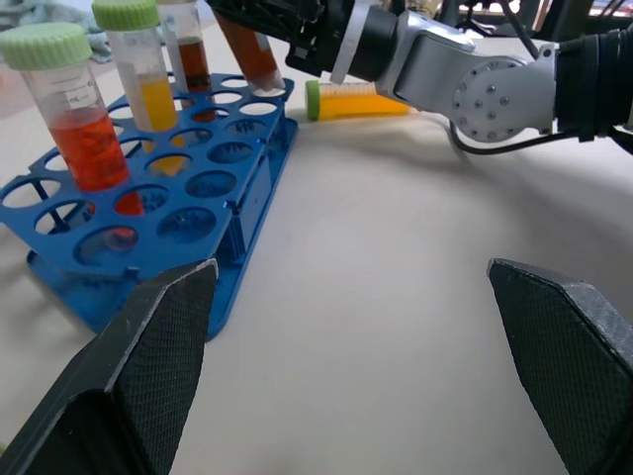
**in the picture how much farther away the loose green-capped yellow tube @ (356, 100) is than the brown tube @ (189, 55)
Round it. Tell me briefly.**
It's 7 centimetres farther away.

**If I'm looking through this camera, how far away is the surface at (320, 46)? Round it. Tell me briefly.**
Estimated at 28 centimetres.

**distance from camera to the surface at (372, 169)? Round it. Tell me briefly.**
The camera is 30 centimetres from the surface at (372, 169).

